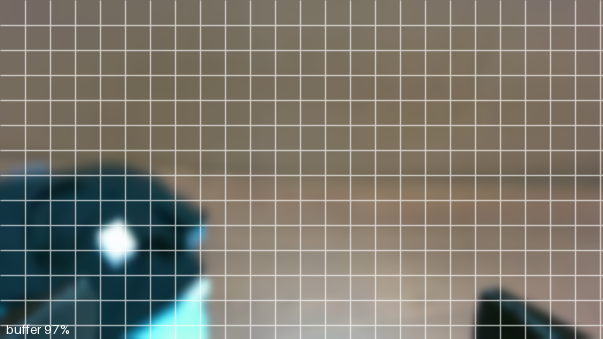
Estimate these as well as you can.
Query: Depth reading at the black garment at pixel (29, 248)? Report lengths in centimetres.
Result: Roughly 35 cm from the viewpoint.
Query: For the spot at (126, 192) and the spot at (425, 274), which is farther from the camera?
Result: The spot at (425, 274) sits farther back.
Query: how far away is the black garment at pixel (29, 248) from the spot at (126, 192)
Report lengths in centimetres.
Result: I get 12 cm.
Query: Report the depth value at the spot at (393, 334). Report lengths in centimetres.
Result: 52 cm from the camera.
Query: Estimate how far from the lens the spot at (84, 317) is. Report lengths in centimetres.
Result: The camera is 9 cm from the spot at (84, 317).
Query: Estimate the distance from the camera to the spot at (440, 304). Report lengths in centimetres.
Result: It's roughly 56 cm from the lens.
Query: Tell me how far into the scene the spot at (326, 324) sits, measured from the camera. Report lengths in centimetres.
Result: Depth: 51 cm.
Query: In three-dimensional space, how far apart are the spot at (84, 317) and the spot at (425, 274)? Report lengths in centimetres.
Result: They're about 57 cm apart.
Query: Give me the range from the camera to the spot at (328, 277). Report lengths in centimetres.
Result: 57 cm or so.
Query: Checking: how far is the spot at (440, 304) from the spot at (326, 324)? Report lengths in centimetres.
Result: My estimate is 17 cm.
